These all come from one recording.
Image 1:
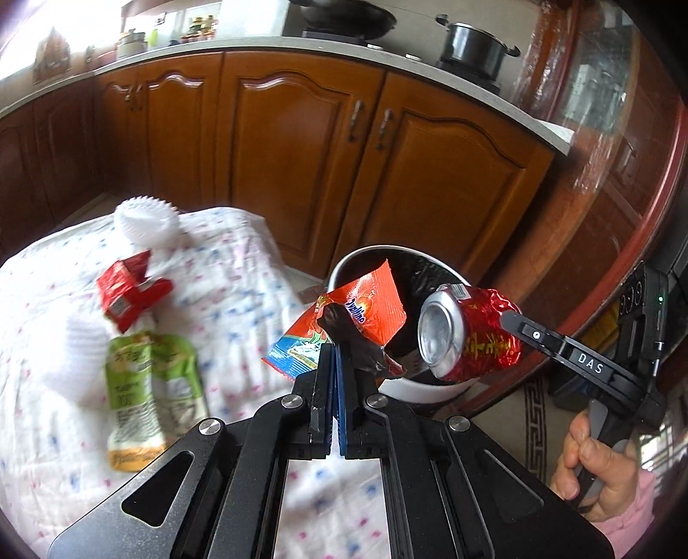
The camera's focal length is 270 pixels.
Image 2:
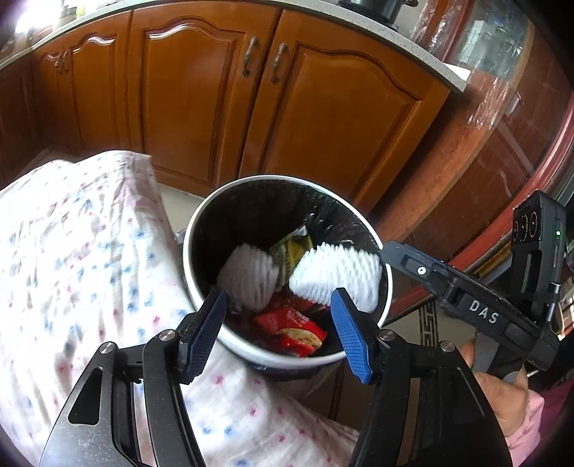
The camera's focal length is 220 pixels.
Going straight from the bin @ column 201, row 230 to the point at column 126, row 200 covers 102 mm.
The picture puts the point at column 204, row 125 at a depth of 562 mm.
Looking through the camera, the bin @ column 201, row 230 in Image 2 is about 186 mm away.
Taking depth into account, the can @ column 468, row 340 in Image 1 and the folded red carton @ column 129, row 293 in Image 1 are 293 mm apart.
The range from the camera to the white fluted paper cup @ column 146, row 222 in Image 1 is 249 mm.
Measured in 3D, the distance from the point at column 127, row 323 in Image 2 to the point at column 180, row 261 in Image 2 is 81 mm.
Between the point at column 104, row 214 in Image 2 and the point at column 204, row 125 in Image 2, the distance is 487 mm.
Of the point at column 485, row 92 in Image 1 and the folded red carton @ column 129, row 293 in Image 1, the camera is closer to the folded red carton @ column 129, row 293 in Image 1.
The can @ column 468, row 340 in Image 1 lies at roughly 199 mm from the camera.
